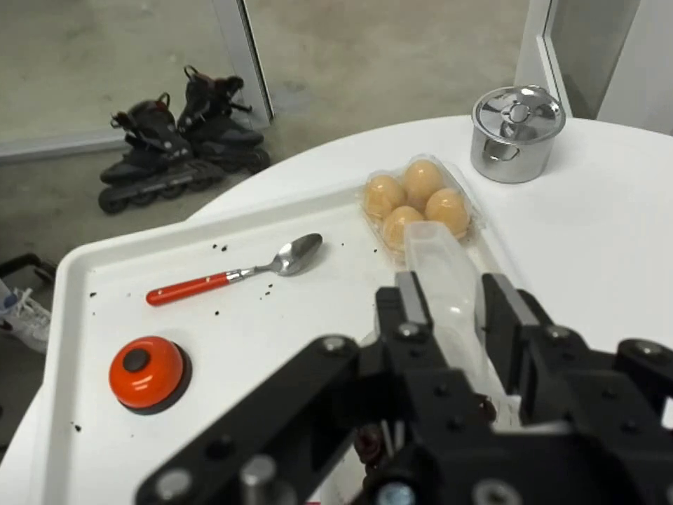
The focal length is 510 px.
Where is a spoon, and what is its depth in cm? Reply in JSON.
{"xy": [294, 257], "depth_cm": 52.9}
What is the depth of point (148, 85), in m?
2.01
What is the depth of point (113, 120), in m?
1.66
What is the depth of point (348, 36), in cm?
216.3
